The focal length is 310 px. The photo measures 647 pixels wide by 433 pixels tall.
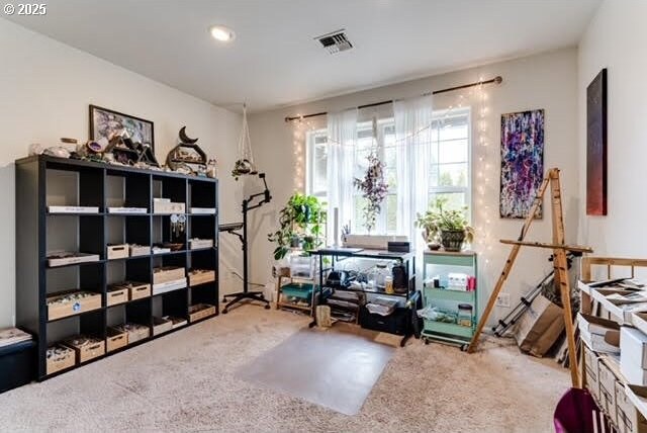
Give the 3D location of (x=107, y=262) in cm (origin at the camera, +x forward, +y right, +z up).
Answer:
(257, -180, -38)

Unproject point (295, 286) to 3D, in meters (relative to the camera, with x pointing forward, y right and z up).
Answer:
(3.82, -0.35, -0.87)

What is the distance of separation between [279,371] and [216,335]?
38.8 inches

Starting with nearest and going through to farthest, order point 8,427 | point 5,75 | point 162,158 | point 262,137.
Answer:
point 8,427, point 5,75, point 162,158, point 262,137

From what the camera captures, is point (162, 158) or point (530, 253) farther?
point (162, 158)

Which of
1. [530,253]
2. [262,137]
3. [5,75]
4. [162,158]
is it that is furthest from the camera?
[262,137]

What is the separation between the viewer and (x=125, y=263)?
3049 mm

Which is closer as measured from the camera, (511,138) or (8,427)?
(8,427)

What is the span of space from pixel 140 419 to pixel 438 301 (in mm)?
2669

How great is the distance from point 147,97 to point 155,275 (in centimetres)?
187

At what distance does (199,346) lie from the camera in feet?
9.01

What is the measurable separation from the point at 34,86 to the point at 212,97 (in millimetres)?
1725

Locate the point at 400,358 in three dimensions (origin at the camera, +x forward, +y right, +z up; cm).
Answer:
(250, 63, -116)

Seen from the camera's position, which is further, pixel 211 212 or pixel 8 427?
pixel 211 212

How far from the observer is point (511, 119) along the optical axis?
2.90 metres

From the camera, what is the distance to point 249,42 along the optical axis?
260cm

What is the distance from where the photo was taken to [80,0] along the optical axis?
2.07m

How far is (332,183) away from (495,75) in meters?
1.99

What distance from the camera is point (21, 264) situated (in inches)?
90.8

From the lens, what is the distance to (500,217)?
9.70ft

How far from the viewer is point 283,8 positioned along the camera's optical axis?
217 centimetres

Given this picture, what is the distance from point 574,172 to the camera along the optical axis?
2691 millimetres

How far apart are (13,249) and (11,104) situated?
109cm
